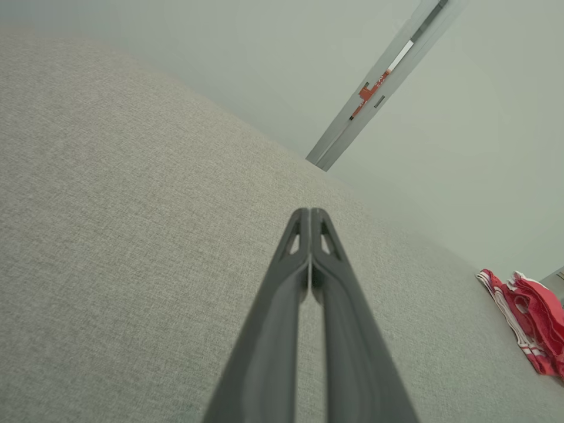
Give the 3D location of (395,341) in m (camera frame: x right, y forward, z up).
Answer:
(0.116, 0.290, -0.133)

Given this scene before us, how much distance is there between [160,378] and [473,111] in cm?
84.5

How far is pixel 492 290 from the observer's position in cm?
53.3

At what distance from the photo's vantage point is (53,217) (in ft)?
0.655

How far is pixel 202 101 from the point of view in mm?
441

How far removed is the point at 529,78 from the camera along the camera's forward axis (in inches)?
24.88

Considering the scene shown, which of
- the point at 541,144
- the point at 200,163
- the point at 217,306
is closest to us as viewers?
the point at 217,306

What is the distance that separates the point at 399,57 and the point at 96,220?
70.6 cm

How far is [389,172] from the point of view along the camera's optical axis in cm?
82.0

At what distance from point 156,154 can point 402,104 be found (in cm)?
63.8

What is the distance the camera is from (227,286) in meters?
0.233

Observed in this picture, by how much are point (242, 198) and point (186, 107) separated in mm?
174

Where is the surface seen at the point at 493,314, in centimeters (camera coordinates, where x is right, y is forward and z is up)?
(36.2, 46.9, -17.7)

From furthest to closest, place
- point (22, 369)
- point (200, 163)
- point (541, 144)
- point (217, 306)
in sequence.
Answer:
point (541, 144)
point (200, 163)
point (217, 306)
point (22, 369)

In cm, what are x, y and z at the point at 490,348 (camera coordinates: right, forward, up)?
(29.1, 38.3, -19.2)

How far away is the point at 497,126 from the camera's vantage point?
2.317 ft

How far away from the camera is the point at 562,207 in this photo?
2.701 feet

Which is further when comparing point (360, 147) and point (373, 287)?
point (360, 147)

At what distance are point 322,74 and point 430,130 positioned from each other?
1.065 feet

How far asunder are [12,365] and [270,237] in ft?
0.656

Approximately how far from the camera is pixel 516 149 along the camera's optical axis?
0.737 meters

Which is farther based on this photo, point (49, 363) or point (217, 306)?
point (217, 306)

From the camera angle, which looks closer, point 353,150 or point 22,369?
point 22,369
